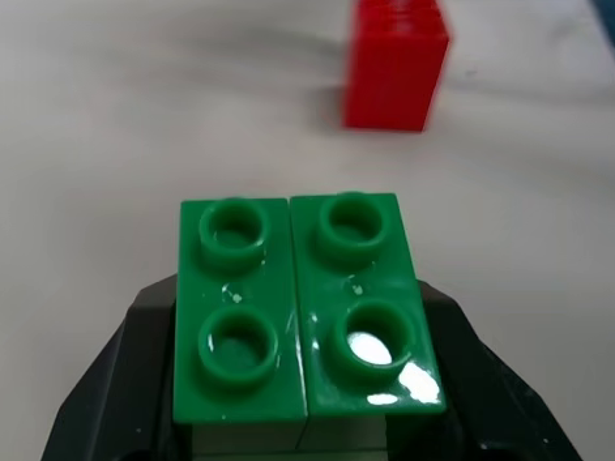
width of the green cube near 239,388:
0.6 inches
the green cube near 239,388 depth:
2.5 inches
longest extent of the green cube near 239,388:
1.4 inches
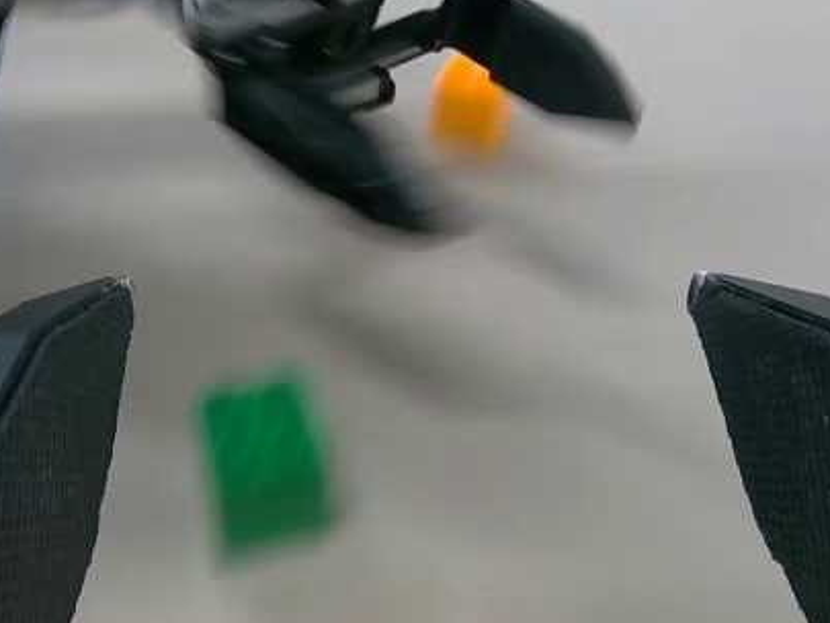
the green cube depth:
7.6 inches
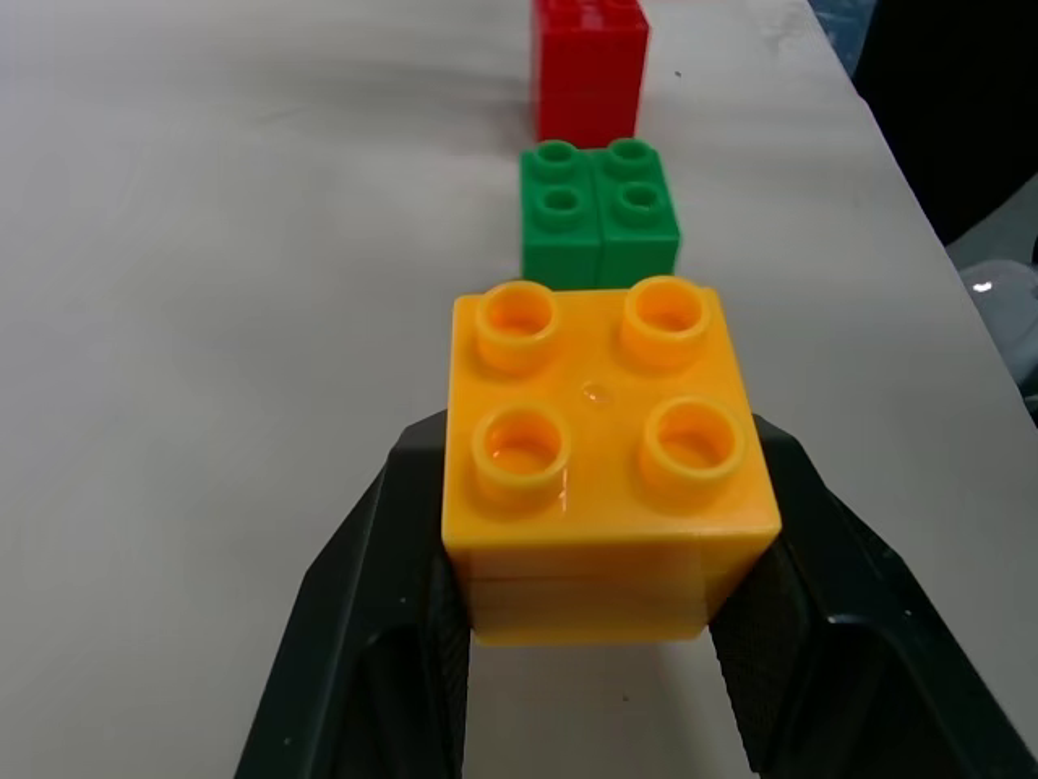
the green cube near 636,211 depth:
5.3 inches
